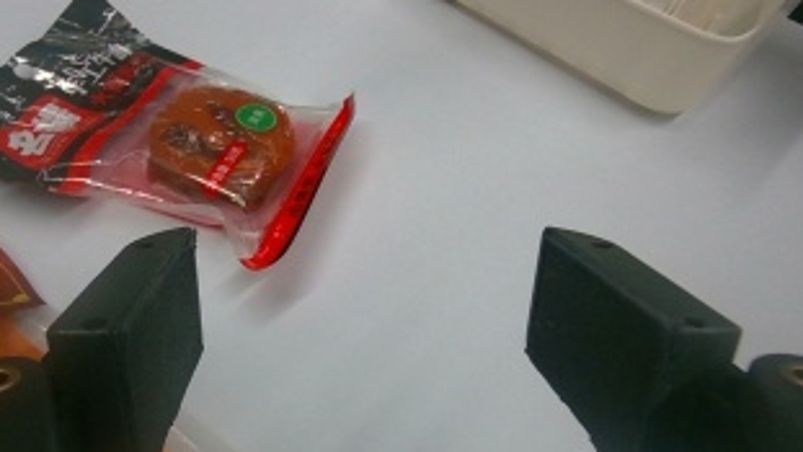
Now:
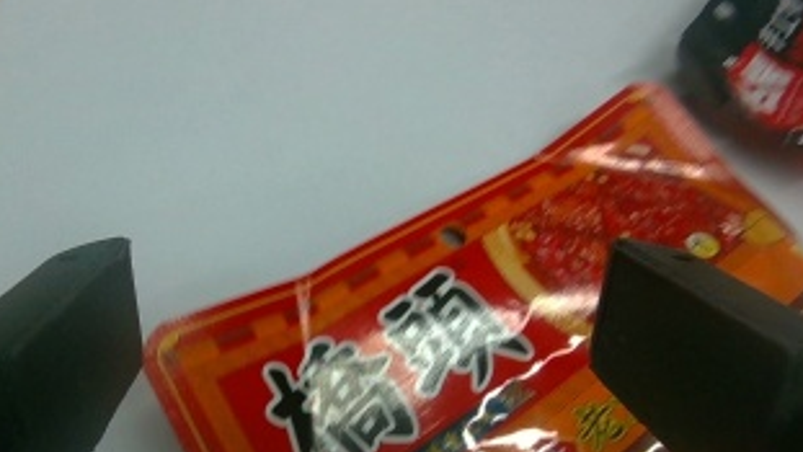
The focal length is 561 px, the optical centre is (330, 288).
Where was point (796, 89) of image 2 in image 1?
[74, 131]
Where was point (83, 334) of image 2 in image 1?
on the gripper
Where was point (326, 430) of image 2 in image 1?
out of view
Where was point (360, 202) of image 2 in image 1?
out of view
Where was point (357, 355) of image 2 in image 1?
out of view
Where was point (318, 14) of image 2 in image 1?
out of view
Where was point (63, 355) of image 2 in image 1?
on the gripper
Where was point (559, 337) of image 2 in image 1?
out of view
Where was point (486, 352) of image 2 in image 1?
out of view
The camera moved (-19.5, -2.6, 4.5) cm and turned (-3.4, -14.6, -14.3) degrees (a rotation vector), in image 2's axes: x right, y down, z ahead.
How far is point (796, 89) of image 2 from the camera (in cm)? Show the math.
Same point in image 1: (74, 131)
Lens distortion: small
Corrected for the turn = (74, 131) rotated by (3.4, 14.6, 14.3) degrees = (274, 68)
Shift in x = 274 - 796 = -522 px
Pixels from centre = 274 - 330 = -56 px
Depth = (focal length * move right - pixels from centre * move ahead) / shift = (561 * (-19.5) - (-56) * 4.5) / (-522) = (-10939.5 - (-252)) / (-522) = -10687.5 / (-522) = 20.5 cm
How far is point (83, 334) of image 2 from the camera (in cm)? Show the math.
Same point in image 1: it moves with the camera, so can't triangulate
Depth by eye ≈ 7.8 cm
